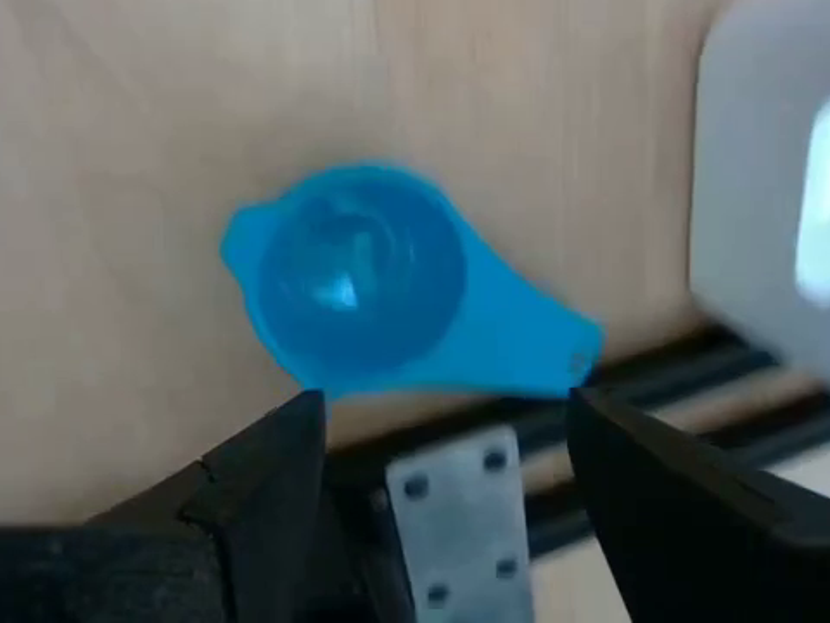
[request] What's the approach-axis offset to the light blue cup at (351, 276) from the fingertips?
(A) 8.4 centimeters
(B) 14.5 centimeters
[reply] (A) 8.4 centimeters
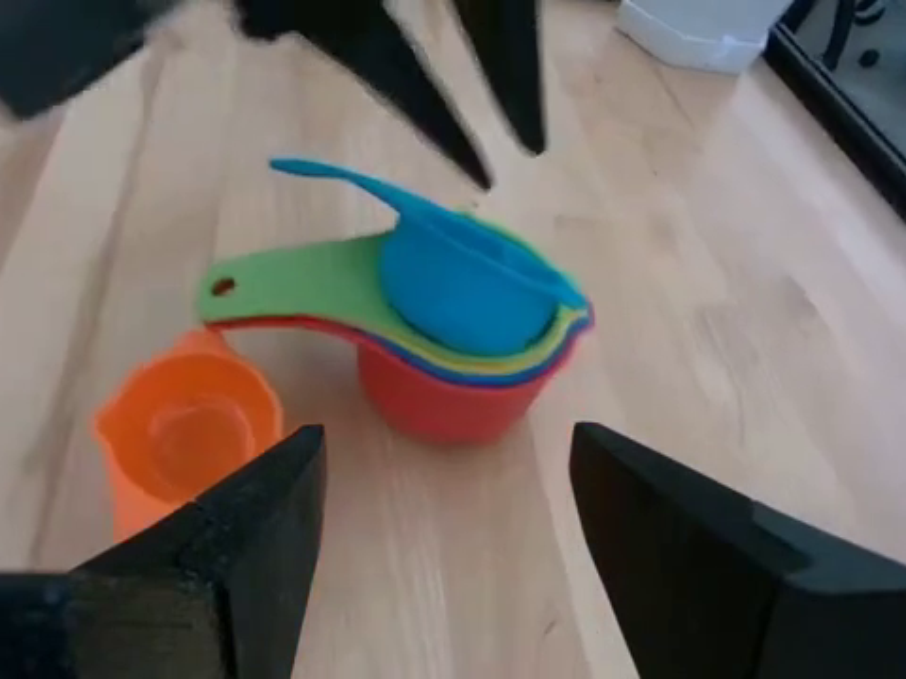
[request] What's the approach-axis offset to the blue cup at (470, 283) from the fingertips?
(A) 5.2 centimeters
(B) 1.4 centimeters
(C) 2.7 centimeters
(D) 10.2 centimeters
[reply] (D) 10.2 centimeters
